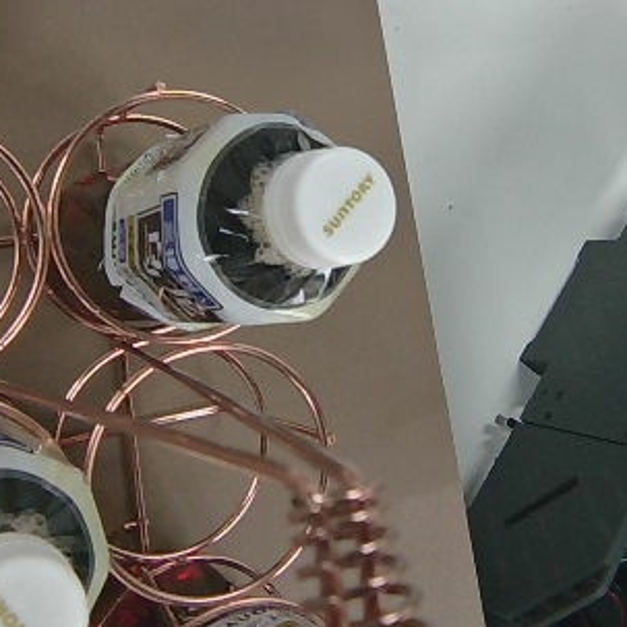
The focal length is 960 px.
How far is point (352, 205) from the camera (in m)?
0.243
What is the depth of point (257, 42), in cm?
46.6
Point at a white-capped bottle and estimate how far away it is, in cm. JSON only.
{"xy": [245, 218], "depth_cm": 26.0}
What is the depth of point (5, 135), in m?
0.411
